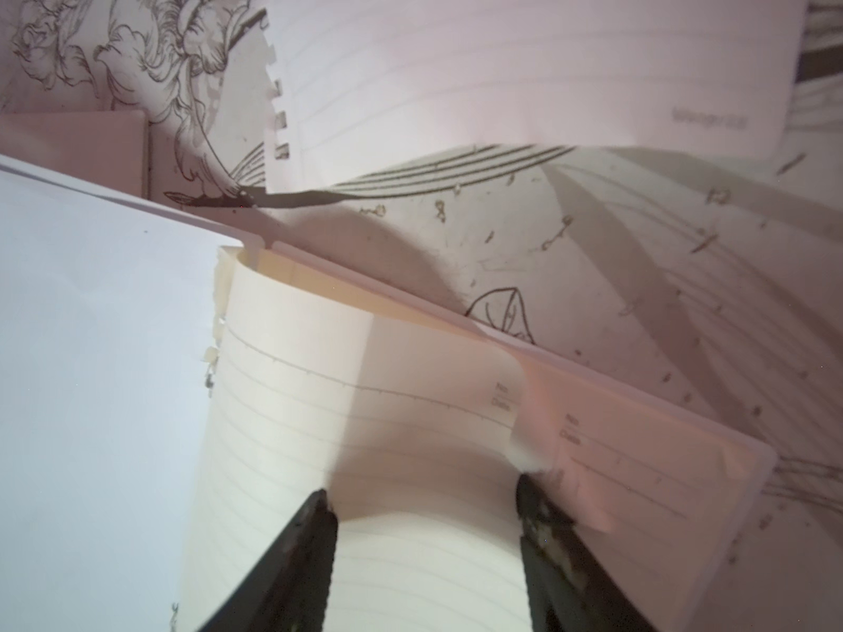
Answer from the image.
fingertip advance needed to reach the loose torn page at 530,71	4 cm
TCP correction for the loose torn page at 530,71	3 cm right; 10 cm up
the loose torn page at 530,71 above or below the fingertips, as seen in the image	above
